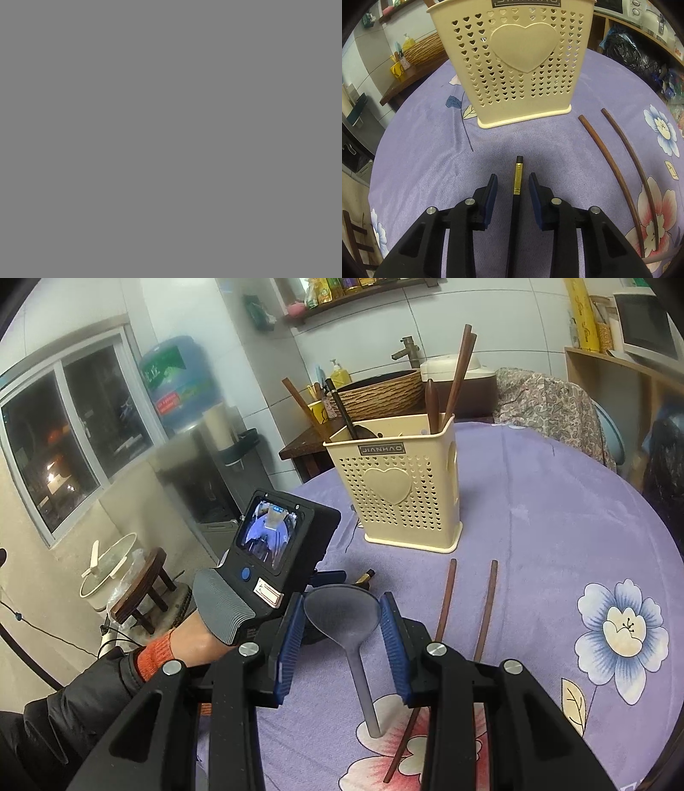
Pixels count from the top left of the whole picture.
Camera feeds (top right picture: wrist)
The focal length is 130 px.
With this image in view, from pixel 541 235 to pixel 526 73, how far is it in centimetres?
15.0

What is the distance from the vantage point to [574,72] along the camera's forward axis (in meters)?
0.12

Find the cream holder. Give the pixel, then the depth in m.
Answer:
(513, 64), 0.100 m

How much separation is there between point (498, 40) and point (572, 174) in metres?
0.14

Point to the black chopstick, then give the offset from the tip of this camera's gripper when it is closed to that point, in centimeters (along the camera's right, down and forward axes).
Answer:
(516,214), offset (0.3, 3.0, -2.2)

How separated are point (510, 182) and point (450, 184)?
0.222ft

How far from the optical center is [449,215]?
0.07 m

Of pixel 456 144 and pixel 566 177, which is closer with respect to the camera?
pixel 566 177

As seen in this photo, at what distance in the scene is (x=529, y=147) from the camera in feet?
0.48

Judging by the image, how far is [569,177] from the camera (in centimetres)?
12.3

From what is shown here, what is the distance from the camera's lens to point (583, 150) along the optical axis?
136mm

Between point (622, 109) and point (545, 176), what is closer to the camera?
point (545, 176)

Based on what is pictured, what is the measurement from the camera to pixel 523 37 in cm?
7.8

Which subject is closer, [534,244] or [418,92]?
[534,244]

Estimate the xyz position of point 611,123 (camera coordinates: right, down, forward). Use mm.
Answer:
(143, -29, 150)

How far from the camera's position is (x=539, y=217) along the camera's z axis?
0.233 feet

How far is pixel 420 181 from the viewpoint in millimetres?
134

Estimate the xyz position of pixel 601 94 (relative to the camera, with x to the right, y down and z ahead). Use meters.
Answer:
(0.158, -0.088, 0.185)

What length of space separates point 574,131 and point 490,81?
0.11 metres
